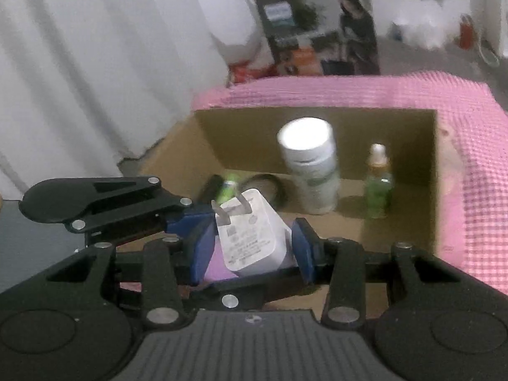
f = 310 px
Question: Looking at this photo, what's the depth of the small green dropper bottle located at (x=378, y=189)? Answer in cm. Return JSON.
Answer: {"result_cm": 30.3}

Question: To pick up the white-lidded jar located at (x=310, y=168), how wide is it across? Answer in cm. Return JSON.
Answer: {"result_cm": 5.0}

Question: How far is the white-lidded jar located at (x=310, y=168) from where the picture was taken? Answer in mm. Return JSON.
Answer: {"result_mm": 313}

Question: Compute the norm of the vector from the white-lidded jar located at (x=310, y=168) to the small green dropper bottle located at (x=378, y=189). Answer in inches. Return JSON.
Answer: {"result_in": 3.0}

